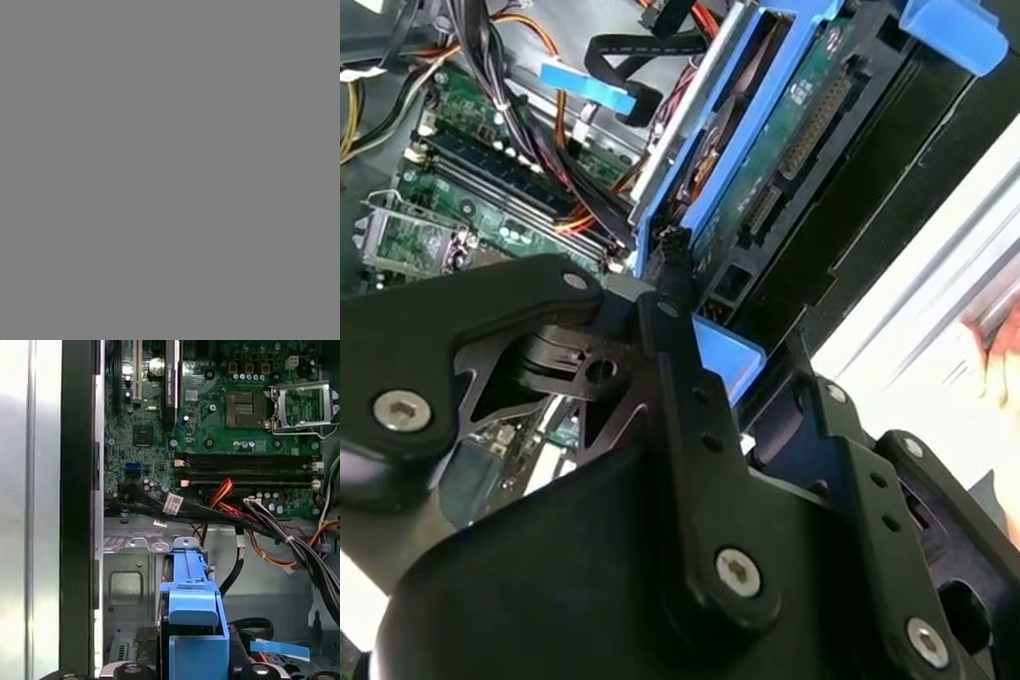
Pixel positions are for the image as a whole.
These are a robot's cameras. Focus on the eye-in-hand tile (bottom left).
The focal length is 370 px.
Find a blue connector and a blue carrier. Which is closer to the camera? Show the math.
Blue connector: at (279, 648), depth ≈ 21.6 cm
Blue carrier: at (190, 607), depth ≈ 12.7 cm
Comparison: 12.7 < 21.6
Answer: blue carrier
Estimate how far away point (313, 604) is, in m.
0.357
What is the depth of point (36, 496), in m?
0.399
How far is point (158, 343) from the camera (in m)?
0.387
